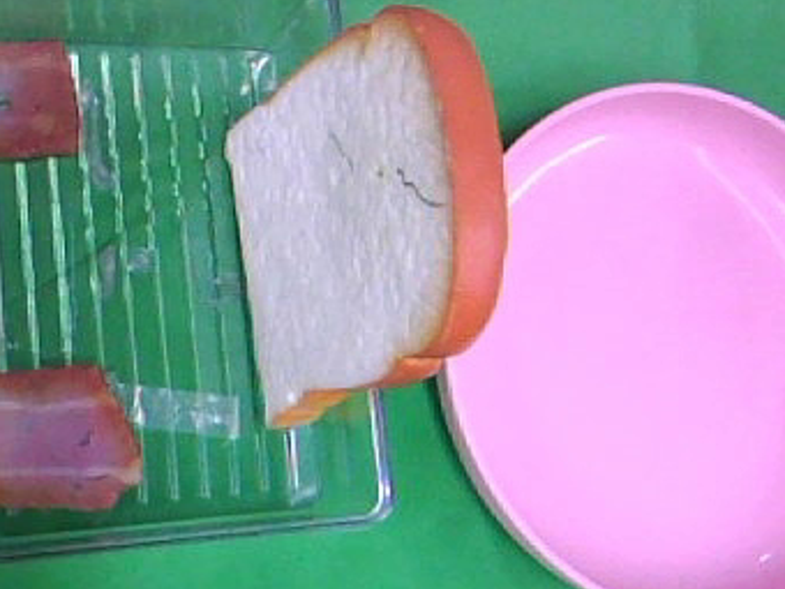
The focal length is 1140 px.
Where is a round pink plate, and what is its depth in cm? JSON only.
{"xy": [679, 403], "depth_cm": 45.6}
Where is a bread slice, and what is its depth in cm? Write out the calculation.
Pixel: (368, 172)
Edges: (347, 30), (397, 382)
Size in pixels = √((397 − 347)² + (382 − 30)²) = 356 px
Real size ≈ 10.2 cm
Distance = focal length × real size ÷ size in pixels = 1140 × 10.2 ÷ 356 = 32.7 cm
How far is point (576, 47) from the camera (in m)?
0.470
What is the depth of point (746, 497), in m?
0.462
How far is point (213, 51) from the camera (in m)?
0.419
